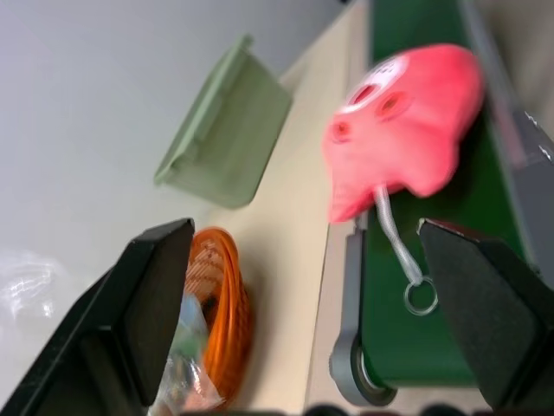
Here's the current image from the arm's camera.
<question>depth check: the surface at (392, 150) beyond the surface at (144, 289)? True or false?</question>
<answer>True.</answer>
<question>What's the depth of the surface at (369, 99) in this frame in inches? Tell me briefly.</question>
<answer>8.4 in or so.</answer>
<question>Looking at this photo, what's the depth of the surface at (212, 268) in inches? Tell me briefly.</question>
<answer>Estimated at 18.1 in.</answer>
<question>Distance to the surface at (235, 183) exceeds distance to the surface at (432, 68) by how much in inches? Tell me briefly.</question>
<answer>14.7 in more distance.</answer>
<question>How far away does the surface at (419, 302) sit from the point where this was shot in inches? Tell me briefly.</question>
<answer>6.2 in or so.</answer>
